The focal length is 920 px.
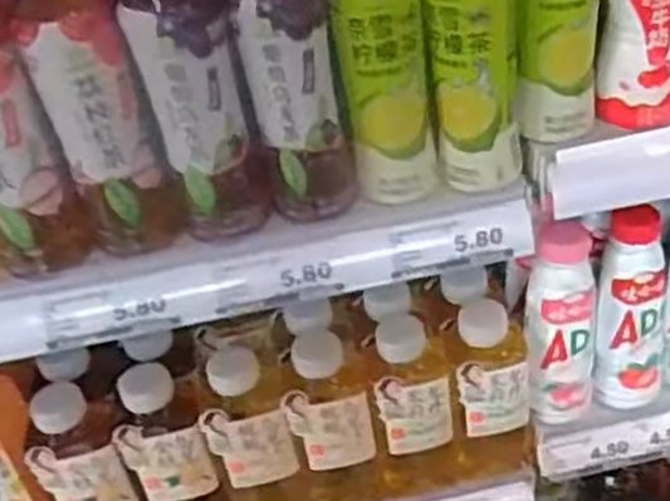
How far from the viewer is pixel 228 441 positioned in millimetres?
753

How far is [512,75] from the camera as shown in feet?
1.967

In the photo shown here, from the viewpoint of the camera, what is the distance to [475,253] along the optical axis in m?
0.639

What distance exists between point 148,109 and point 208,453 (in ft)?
1.005

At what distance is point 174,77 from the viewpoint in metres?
0.561

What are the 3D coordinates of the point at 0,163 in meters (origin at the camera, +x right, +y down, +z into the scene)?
(-0.204, -0.053, 0.583)

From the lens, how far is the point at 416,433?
0.767 metres

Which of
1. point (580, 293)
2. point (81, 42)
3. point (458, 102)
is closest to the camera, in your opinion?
point (81, 42)

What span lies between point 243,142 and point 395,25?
0.125m

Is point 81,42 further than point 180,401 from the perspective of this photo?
No

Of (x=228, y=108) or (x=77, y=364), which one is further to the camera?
(x=77, y=364)

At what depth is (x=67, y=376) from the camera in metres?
0.776

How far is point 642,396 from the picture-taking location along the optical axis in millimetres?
797

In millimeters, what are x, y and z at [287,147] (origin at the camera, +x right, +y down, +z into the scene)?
(-31, -67, 604)

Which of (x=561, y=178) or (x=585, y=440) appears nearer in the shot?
(x=561, y=178)

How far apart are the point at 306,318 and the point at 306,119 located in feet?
0.731

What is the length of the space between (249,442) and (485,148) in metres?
0.317

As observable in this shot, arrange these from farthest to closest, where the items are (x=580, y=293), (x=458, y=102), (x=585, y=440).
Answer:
1. (x=585, y=440)
2. (x=580, y=293)
3. (x=458, y=102)

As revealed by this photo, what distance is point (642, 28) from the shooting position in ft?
1.924

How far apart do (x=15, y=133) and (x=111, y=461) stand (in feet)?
0.967

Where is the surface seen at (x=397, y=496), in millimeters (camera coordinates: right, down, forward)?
(57, 225, 832)

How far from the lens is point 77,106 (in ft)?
1.862

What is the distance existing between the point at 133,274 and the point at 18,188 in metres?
0.090
